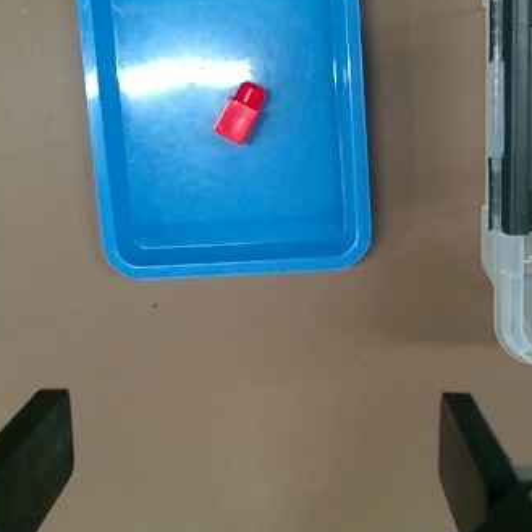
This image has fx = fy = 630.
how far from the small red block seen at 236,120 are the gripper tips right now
about 17.5 inches
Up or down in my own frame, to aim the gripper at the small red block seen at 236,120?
up
